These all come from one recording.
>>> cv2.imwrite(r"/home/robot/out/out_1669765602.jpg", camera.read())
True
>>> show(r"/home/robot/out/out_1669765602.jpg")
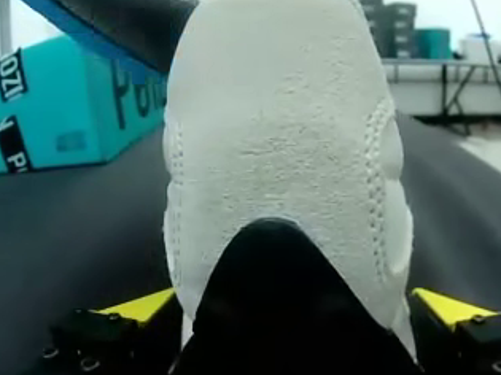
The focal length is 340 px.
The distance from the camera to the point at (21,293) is 0.16 metres.
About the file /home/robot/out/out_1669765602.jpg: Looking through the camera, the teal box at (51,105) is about 0.35 metres away.
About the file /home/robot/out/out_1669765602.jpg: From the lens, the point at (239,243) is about 0.08 metres away.
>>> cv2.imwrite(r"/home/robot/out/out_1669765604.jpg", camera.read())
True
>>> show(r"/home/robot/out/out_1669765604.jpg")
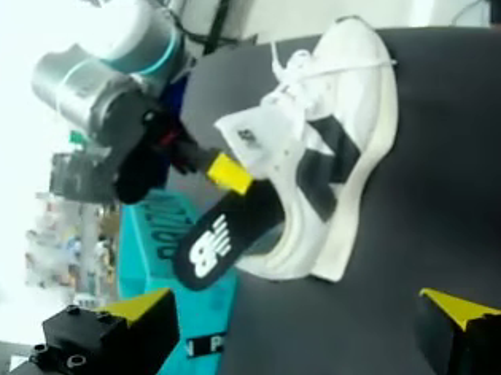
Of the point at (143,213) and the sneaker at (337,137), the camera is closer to the sneaker at (337,137).
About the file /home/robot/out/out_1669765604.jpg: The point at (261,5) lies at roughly 2.42 metres from the camera.
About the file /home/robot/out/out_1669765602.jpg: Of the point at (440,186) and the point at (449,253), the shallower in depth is the point at (449,253).
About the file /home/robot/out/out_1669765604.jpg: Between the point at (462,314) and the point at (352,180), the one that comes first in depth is the point at (462,314).
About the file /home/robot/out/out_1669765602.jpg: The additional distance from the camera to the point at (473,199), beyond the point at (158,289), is 0.04 metres.
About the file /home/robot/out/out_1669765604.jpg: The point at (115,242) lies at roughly 2.78 metres from the camera.
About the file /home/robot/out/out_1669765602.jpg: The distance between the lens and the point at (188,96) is 0.09 metres.
